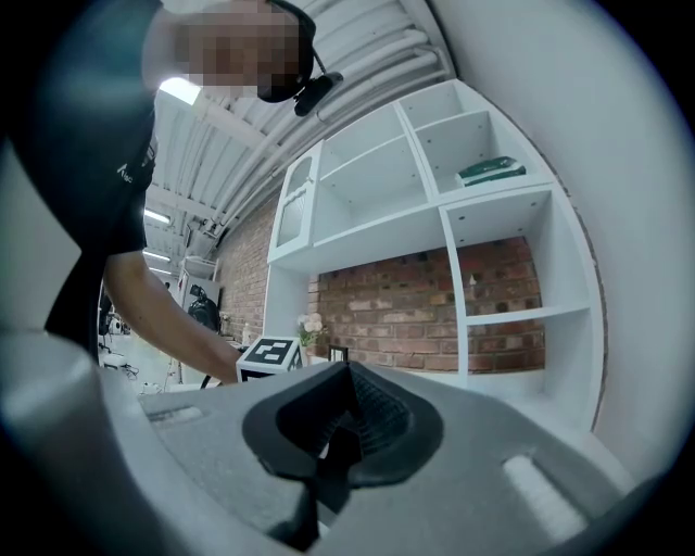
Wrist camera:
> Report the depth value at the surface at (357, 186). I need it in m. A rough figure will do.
roughly 0.69 metres
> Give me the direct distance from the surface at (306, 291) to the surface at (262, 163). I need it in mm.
roughly 1785 millimetres
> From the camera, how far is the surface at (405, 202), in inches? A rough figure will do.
roughly 26 inches
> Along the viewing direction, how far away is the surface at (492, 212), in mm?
roughly 306 millimetres
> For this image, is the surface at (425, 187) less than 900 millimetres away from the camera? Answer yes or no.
yes
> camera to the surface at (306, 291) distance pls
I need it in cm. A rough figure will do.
roughly 89 centimetres
